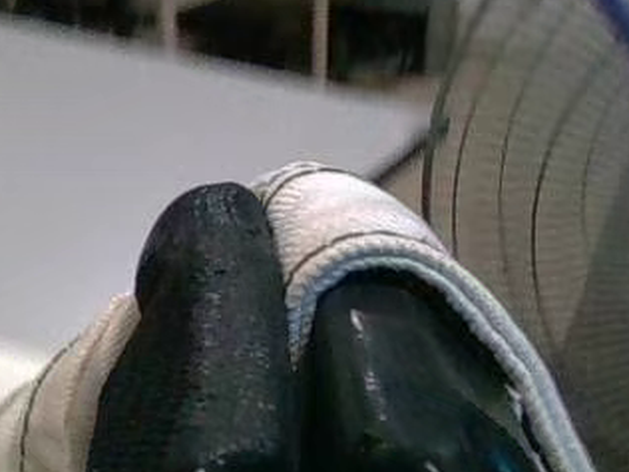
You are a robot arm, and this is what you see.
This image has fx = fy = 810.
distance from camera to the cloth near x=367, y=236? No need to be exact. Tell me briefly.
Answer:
Close to 8 cm.
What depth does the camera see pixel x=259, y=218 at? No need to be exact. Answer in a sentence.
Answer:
It's roughly 8 cm from the lens.
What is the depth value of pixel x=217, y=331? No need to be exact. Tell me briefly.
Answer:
Approximately 6 cm.
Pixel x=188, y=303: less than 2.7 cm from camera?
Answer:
No
